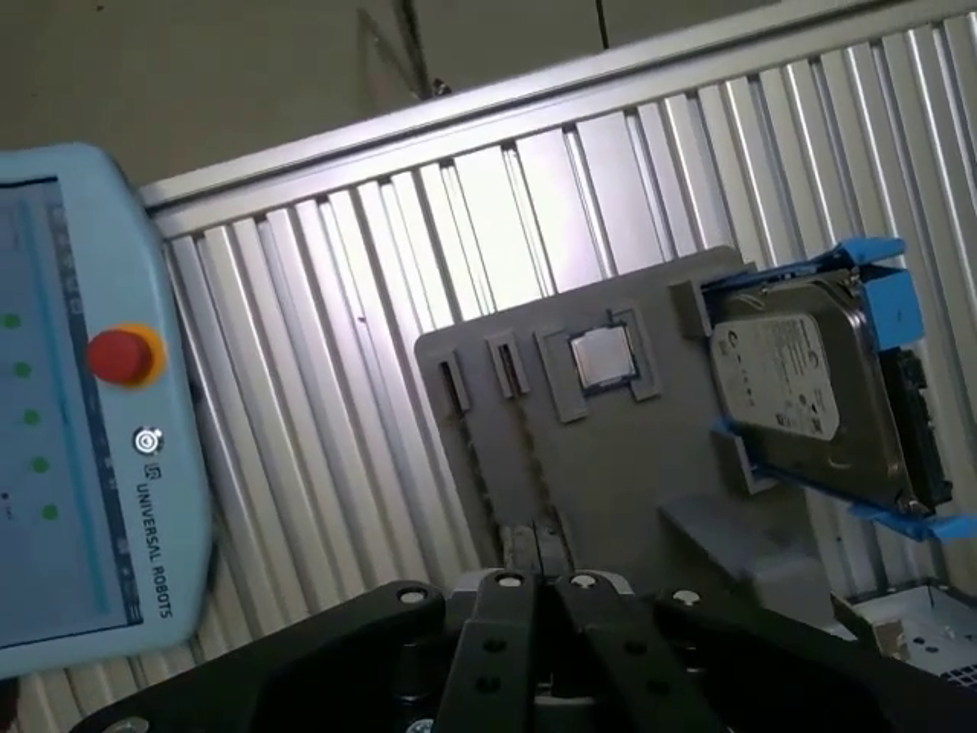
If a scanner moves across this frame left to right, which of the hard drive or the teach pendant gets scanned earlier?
the teach pendant
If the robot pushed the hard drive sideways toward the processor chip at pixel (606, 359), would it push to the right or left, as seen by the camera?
left
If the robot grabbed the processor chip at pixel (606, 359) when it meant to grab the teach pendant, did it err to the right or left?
right
